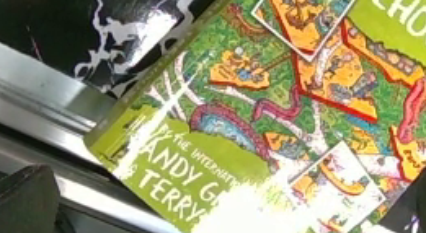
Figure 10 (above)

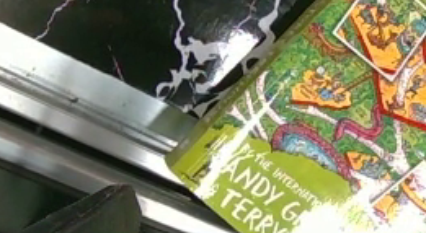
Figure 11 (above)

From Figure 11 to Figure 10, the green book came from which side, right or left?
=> Right.
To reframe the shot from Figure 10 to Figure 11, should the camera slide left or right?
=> Left.
